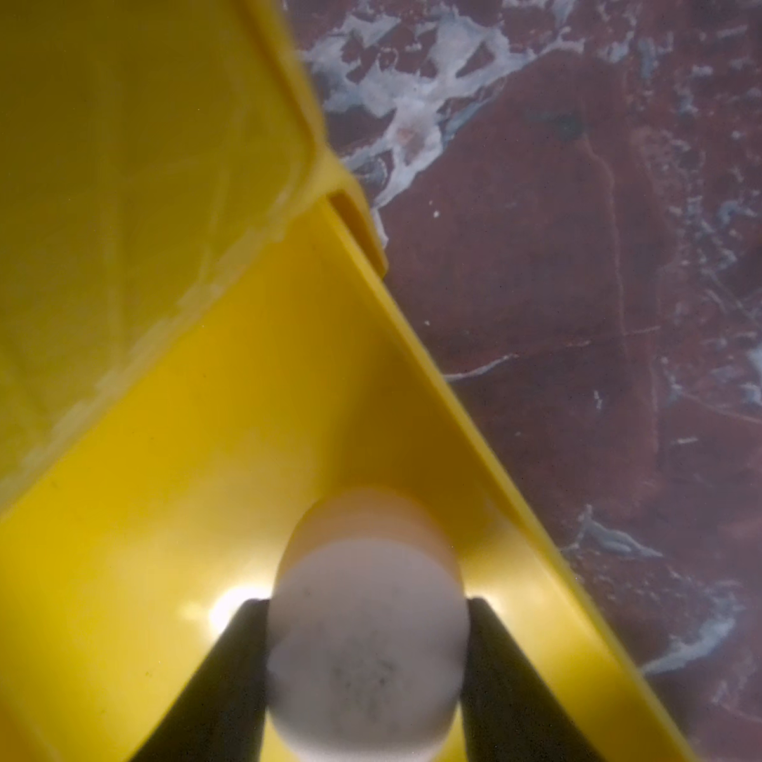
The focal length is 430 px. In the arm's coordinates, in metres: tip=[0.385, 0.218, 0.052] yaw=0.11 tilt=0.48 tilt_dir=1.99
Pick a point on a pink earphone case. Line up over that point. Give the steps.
Pink earphone case: pixel (366, 634)
Spot straight below the gripper: (363, 618)
Offset right in the picture ≈ 0.003 m
Offset up in the picture ≈ 0.005 m, after correcting for the viewing angle (in raw pixels, the point is below the landing spot)
Picture right, in the arm's axes = (cos(yaw), sin(yaw)) = (cos(0.11), sin(0.11)) = (0.994, 0.110)
Picture up, in the arm's axes = (-sin(yaw), cos(yaw)) = (-0.110, 0.994)
Move = offset right * picture right + offset up * picture up = 0.003 * (0.994, 0.110) + 0.005 * (-0.110, 0.994) = (0.002, 0.005) m
Target = tip + move = (0.385, 0.218) + (0.002, 0.005) = (0.387, 0.223) m
Length of the move = sqrt(0.002^2 + 0.005^2) = 0.005 m
Lined up before the move (within 0.02 m)? 0.005 < 0.02, so yes
